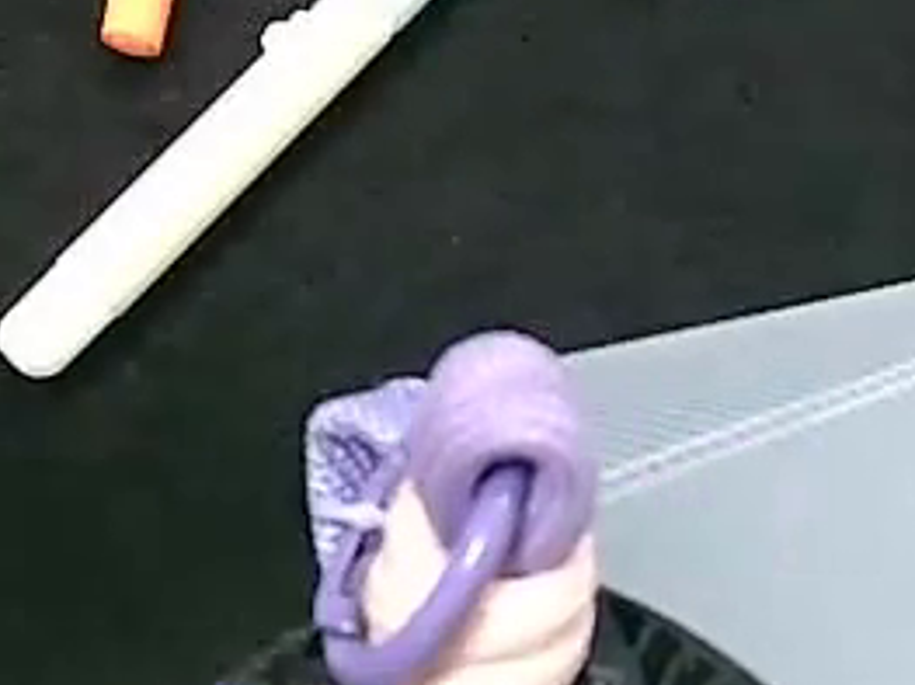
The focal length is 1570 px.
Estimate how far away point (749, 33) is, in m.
0.287
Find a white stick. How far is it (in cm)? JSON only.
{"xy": [321, 43], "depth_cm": 25.7}
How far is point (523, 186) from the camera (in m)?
0.272
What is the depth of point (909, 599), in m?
0.235
